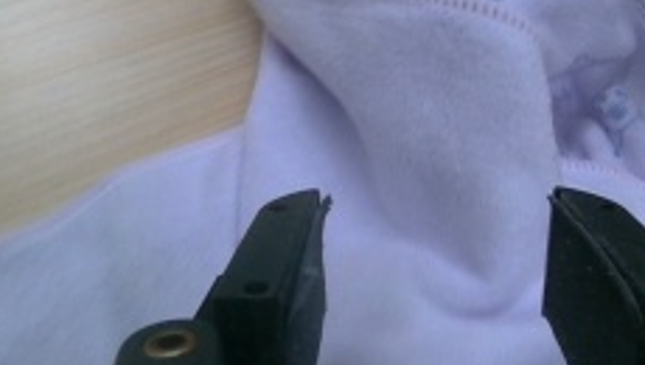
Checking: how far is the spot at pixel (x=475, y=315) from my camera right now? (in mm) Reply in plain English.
Measured from the camera, the spot at pixel (x=475, y=315) is 187 millimeters away.
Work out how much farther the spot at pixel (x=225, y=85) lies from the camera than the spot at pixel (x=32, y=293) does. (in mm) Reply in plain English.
The range offset of the spot at pixel (x=225, y=85) beyond the spot at pixel (x=32, y=293) is 70 millimeters.
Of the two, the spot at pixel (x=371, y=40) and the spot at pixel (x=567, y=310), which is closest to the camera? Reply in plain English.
Between the spot at pixel (x=371, y=40) and the spot at pixel (x=567, y=310), the one more in the foreground is the spot at pixel (x=567, y=310).
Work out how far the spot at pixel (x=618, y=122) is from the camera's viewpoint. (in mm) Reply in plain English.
The distance from the camera to the spot at pixel (x=618, y=122) comes out to 257 millimeters.
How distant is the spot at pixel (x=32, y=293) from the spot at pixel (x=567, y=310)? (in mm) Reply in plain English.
A straight line from the spot at pixel (x=567, y=310) to the spot at pixel (x=32, y=293) would be 147 millimeters long.
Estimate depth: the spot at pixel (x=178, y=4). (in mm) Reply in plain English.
The estimated depth of the spot at pixel (x=178, y=4) from the camera is 274 millimeters.
